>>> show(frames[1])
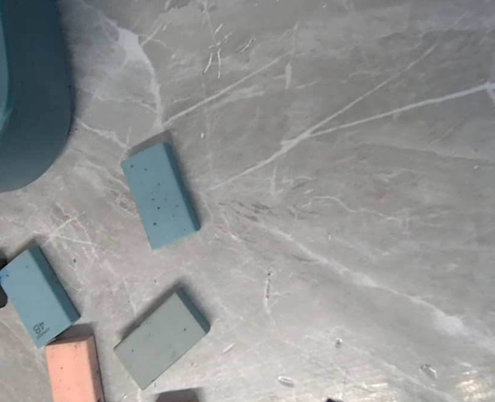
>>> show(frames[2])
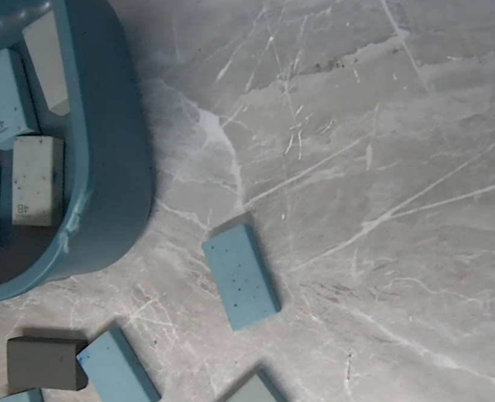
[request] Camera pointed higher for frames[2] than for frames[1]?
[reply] yes
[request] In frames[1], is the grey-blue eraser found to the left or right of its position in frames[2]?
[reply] left
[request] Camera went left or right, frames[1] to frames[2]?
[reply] left
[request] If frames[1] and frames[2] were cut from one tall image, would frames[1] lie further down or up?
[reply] down
